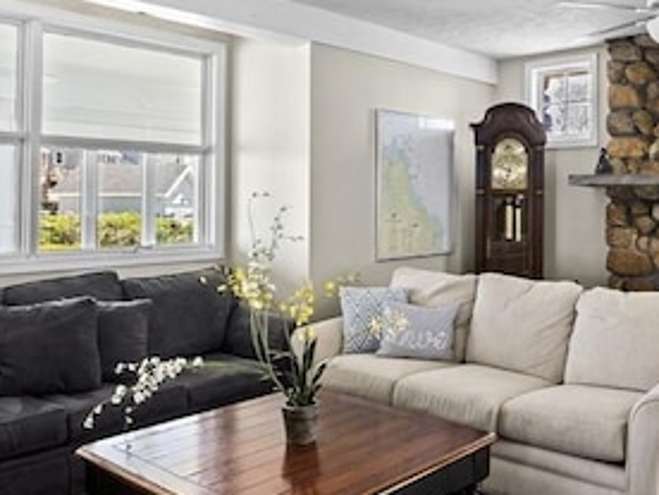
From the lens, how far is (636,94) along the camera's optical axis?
488 cm

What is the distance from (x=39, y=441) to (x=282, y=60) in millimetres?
2622

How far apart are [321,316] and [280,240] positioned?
1.82 feet

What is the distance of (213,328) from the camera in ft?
14.2

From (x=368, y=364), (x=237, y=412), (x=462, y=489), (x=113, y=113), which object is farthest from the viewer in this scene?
(x=113, y=113)

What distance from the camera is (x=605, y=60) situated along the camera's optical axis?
16.9ft

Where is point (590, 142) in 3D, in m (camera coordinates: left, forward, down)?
(-2.03, 5.30, -0.81)

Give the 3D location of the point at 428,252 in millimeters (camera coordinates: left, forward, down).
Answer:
(-762, 5356, 30)

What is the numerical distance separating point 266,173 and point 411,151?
1101 mm

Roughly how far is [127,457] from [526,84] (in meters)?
4.42

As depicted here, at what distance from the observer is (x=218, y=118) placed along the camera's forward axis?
498cm

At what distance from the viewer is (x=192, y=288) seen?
14.2ft

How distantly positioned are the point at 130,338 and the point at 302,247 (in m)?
1.23

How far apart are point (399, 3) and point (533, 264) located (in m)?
2.13

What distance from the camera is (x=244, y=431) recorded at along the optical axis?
276 centimetres

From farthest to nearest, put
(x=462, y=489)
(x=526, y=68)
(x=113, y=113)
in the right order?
(x=526, y=68) → (x=113, y=113) → (x=462, y=489)

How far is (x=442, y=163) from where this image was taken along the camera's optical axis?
5444 millimetres

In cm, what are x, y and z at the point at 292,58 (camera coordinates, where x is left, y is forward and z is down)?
(22, 461, -121)

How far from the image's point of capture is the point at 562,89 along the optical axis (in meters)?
5.53

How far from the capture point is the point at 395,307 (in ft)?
12.9

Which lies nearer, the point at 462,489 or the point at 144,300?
the point at 462,489

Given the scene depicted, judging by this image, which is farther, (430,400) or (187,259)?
(187,259)
